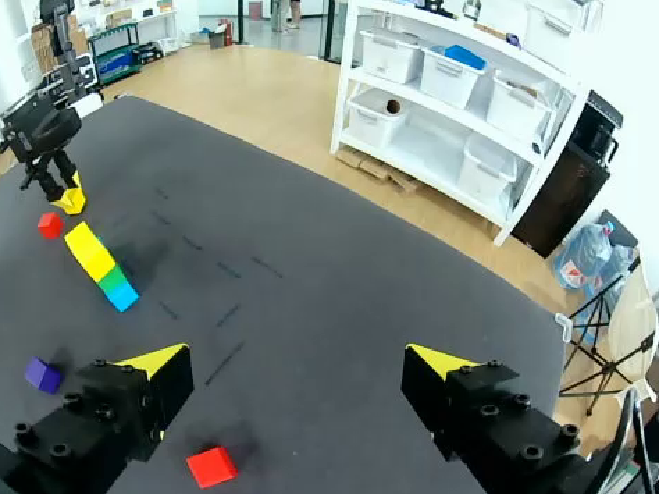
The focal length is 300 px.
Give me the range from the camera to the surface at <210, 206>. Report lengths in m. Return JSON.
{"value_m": 0.39}

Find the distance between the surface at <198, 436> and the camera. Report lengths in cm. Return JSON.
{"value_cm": 21}

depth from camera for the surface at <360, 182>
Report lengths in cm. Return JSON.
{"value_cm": 157}

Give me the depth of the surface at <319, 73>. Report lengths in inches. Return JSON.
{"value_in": 102}

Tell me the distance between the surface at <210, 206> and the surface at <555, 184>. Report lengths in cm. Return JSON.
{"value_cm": 151}

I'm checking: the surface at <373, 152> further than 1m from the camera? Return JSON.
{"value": true}

